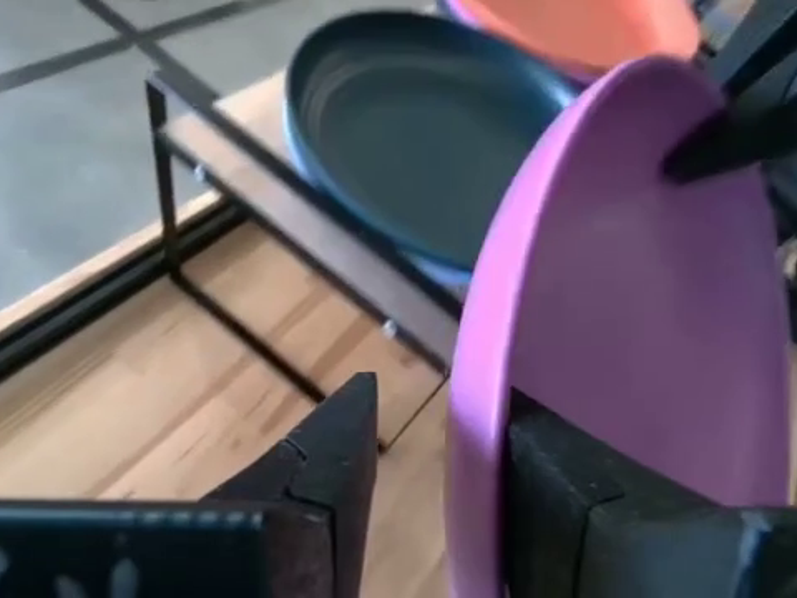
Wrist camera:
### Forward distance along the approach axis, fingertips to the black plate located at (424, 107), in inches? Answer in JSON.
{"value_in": 9.5}

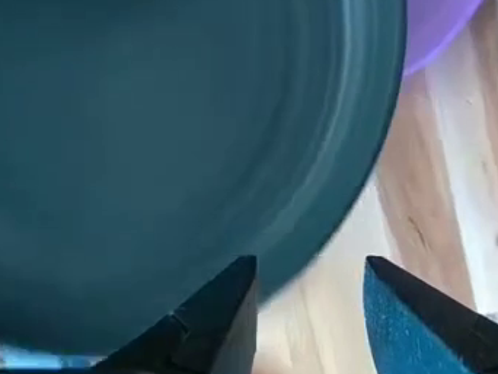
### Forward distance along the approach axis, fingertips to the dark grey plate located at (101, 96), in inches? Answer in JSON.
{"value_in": 3.1}

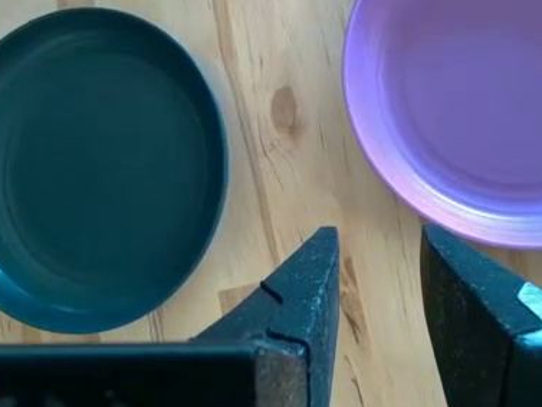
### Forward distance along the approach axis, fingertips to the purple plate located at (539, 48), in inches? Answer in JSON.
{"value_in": 7.1}

